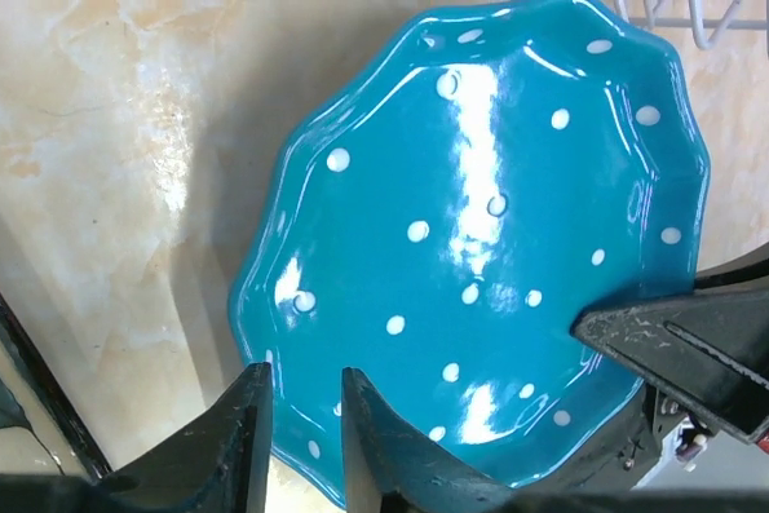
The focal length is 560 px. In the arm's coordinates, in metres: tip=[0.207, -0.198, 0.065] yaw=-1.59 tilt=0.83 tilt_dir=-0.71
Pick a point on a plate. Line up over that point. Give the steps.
Plate: at (489, 186)
Where the gripper would land: (214, 333)
Offset right in the picture ≈ 0.095 m
Offset up in the picture ≈ 0.049 m
Picture right, in the arm's axes = (cos(yaw), sin(yaw)) = (cos(-1.59), sin(-1.59)) = (-0.019, -1.000)
Picture up, in the arm's axes = (-sin(yaw), cos(yaw)) = (1.000, -0.019)
Move = offset right × picture right + offset up × picture up = 0.095 × (-0.019, -1.000) + 0.049 × (1.000, -0.019) = (0.047, -0.096) m
New position = tip + move = (0.207, -0.198) + (0.047, -0.096) = (0.254, -0.294) m
Length of the move = √(0.047² + (-0.096)²) = 0.107 m
Lined up before moving (within 0.02 m)? 0.107 ≥ 0.02, so no
